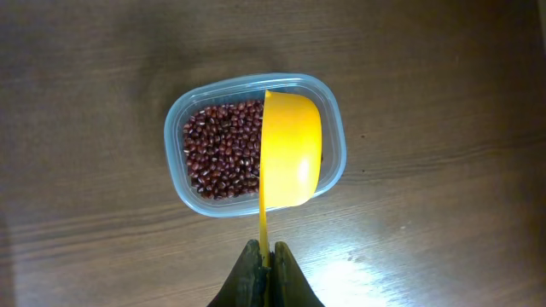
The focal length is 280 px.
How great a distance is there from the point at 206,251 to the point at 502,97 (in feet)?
1.484

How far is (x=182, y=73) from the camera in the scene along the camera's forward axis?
30.9cm

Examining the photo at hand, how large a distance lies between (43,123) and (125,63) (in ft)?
0.338

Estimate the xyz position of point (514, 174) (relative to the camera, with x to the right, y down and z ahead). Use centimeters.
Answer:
(34.8, 3.0, 39.2)

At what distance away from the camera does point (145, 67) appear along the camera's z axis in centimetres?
30.2

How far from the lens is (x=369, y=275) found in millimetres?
347

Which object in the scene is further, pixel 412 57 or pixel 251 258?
pixel 412 57

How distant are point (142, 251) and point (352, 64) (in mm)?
329

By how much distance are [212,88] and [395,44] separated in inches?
10.21

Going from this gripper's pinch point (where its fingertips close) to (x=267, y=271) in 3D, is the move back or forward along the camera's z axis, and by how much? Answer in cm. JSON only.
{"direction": "back", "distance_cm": 1.7}

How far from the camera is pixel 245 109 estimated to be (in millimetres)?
276

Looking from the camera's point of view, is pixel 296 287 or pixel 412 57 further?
pixel 412 57

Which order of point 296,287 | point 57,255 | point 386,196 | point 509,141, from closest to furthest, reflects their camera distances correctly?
point 296,287, point 57,255, point 386,196, point 509,141

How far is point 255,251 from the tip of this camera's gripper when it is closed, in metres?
0.014

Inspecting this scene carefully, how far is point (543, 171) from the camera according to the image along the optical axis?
0.402 m

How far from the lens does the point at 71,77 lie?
0.288 meters

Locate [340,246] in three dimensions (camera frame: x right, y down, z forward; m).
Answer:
(0.087, 0.115, 0.341)

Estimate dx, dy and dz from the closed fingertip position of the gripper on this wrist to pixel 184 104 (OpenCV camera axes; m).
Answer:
(-0.073, -0.077, 0.141)

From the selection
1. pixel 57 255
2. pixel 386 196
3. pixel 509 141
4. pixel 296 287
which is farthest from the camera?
pixel 509 141

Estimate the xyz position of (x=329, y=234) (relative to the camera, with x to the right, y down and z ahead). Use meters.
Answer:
(0.072, 0.099, 0.338)

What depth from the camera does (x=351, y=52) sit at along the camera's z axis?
348 mm

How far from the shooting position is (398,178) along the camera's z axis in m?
0.357

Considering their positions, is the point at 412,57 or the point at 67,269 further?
the point at 412,57

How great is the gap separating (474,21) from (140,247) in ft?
1.712

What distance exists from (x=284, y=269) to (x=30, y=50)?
354 millimetres

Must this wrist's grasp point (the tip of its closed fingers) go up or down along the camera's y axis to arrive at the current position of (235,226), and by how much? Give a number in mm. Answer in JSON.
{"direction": "down", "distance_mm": 49}

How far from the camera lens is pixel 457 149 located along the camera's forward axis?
1.231 feet
